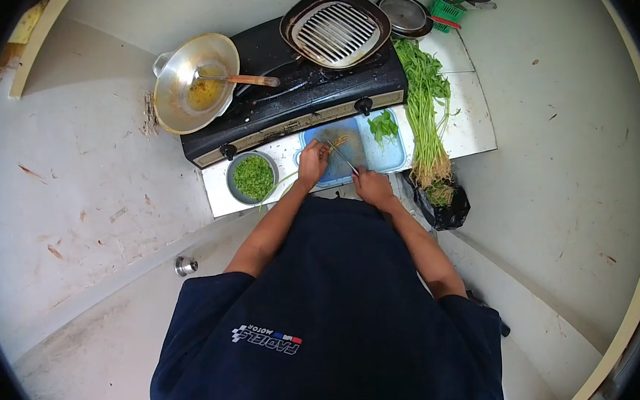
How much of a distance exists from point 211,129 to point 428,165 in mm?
674

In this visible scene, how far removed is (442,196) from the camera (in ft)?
3.585

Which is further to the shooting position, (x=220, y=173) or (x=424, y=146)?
(x=220, y=173)

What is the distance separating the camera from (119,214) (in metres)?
0.377

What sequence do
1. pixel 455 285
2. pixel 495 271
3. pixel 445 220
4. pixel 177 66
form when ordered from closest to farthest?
pixel 455 285, pixel 177 66, pixel 495 271, pixel 445 220

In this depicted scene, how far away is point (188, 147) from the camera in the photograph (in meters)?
0.633

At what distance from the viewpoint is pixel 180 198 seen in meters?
0.618

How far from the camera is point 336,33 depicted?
51.3 cm

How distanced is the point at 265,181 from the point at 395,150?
0.422 metres

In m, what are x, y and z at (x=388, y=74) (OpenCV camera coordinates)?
(0.190, -0.348, 0.547)

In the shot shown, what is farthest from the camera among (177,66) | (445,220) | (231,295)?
(445,220)

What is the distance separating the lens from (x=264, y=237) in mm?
433

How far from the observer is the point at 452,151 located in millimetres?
676

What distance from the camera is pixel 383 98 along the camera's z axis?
2.017 feet

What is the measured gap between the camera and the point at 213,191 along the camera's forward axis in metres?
0.774

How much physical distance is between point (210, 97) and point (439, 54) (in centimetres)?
79.6

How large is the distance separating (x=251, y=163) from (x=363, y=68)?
1.441 ft

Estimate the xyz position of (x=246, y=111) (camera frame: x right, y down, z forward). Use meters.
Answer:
(-0.208, -0.250, 0.591)

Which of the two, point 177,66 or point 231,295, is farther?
point 177,66

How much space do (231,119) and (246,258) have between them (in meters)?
0.426

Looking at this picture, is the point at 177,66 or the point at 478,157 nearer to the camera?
the point at 177,66

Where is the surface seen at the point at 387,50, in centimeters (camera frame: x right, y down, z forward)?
(19.3, -43.0, 53.7)

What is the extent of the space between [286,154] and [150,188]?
43.7 centimetres
